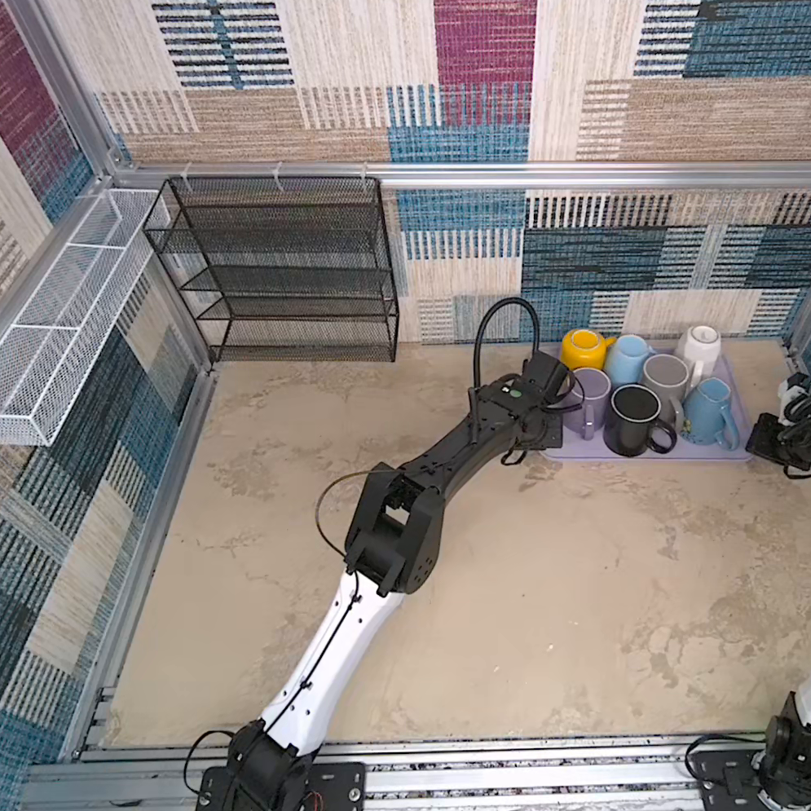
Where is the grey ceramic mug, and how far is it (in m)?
(669, 375), 1.030 m
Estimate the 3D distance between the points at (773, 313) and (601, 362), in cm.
39.4
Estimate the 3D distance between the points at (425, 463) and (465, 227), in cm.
53.0
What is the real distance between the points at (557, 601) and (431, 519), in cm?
34.9
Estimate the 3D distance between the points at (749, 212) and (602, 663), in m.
0.773
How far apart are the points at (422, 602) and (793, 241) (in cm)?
89.0
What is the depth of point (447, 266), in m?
1.131
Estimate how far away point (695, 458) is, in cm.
106.8
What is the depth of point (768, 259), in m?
1.131
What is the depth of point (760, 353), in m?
1.223
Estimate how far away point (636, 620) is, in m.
0.889
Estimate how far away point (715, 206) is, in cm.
104.7
